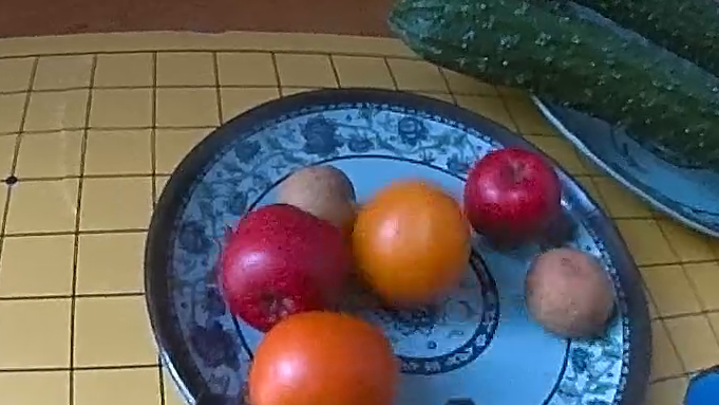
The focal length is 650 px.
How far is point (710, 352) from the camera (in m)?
0.200
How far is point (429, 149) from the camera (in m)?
0.222
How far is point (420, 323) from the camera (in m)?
0.181
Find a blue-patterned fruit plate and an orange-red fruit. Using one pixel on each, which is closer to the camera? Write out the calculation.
Blue-patterned fruit plate: at (706, 201), depth ≈ 24.3 cm
Orange-red fruit: at (325, 373), depth ≈ 13.4 cm
Depths: 13.4 < 24.3
Closer: orange-red fruit
